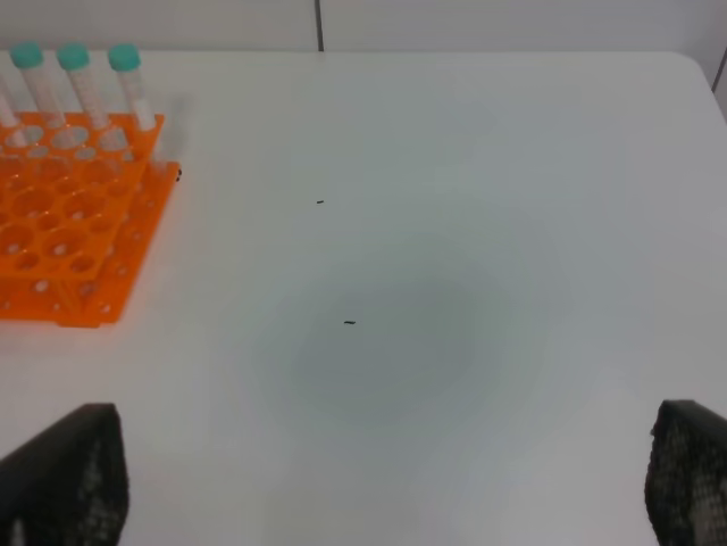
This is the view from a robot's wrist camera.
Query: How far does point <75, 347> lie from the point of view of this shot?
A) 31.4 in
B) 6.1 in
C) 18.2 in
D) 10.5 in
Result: C
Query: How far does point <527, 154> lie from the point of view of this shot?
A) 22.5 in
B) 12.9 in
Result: A
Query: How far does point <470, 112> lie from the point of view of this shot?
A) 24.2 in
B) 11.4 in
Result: A
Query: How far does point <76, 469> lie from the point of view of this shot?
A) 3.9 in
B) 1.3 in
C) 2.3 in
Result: A
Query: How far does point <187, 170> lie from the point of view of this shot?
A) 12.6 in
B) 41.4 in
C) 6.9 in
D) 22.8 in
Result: D
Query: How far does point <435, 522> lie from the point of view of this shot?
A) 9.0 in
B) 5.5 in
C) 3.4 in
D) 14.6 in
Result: D
